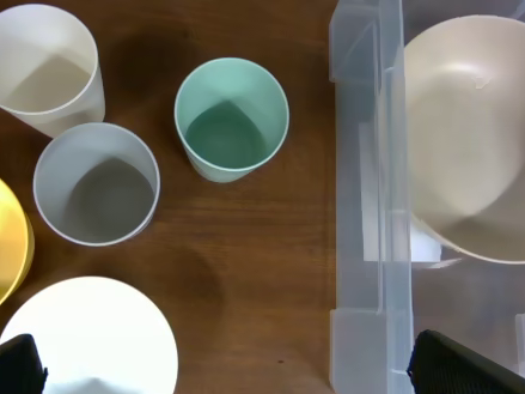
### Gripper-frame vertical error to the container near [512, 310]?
Down by 6.1 inches.

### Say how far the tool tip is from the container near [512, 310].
14.2 inches.

